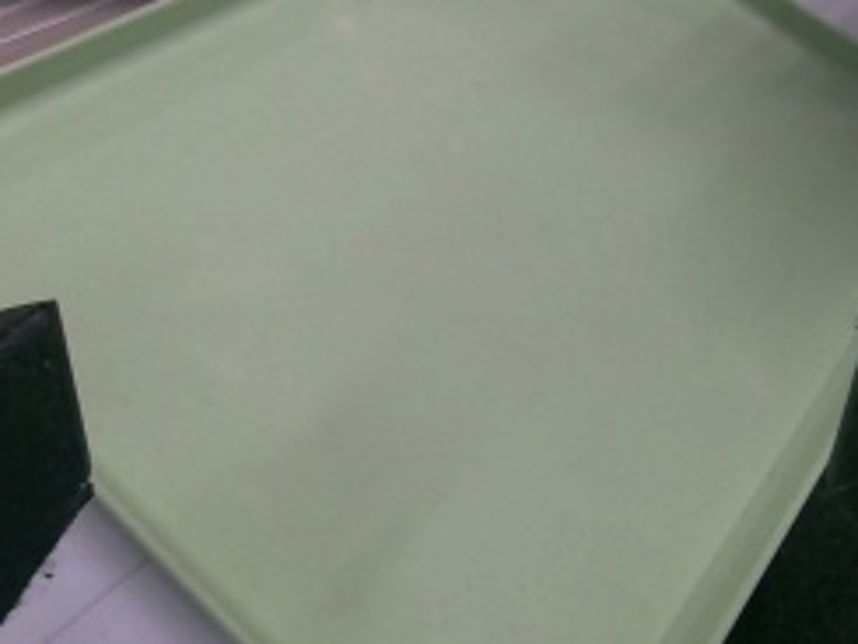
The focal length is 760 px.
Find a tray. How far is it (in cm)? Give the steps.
Location: (460, 239)
Opposite edges: (56, 53), (783, 528)
Apparent size = √((783 − 56)² + (528 − 53)²) = 868 px
Physical size ≈ 27.1 cm
Distance from the camera = focal length × physical size ÷ apparent size = 760 × 27.1 ÷ 868 = 23.7 cm
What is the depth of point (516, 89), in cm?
30.0
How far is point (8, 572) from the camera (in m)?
0.075
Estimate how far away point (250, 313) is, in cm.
22.3
